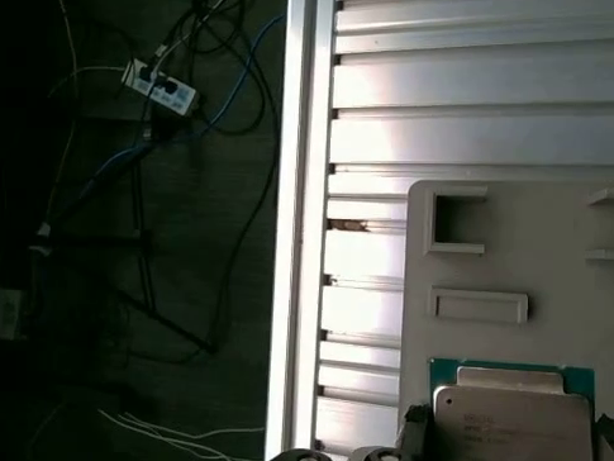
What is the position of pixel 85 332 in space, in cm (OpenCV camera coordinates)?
(-56.3, 25.9, 124.5)

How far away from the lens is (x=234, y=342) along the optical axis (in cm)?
113.0

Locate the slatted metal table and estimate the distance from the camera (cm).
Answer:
(493, 51), 33.0 cm

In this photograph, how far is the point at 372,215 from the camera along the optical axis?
34.3 cm

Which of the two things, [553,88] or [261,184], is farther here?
[261,184]

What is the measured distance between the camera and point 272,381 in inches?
13.79

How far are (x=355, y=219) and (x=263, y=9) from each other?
0.949 m

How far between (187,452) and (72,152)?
0.806 metres

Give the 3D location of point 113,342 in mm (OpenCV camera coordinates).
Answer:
(-480, 278, 1217)

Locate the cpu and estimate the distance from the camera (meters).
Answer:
(512, 459), 0.145 meters

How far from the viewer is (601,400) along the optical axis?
295mm

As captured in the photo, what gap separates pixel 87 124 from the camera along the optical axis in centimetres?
127.8

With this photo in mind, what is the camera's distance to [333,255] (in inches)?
13.68

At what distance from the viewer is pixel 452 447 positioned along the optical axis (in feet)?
0.494

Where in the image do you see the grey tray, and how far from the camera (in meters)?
[542, 255], 0.308 meters

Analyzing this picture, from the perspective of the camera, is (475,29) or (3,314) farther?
(3,314)

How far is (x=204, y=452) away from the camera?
1.132m

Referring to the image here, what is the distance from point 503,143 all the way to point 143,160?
1.053 metres

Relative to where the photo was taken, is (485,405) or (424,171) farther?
(424,171)

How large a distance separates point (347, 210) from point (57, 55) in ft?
4.039
